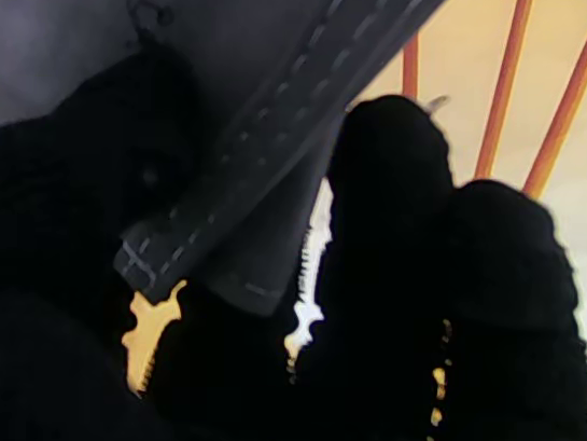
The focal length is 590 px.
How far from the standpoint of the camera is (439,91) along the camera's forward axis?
1.701ft

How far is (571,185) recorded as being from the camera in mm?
478

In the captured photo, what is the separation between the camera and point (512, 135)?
1.622 ft

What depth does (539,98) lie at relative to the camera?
493mm

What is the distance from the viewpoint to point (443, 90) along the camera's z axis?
1.699 feet

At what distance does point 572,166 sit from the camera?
1.571ft

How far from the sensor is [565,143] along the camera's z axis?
0.483 m
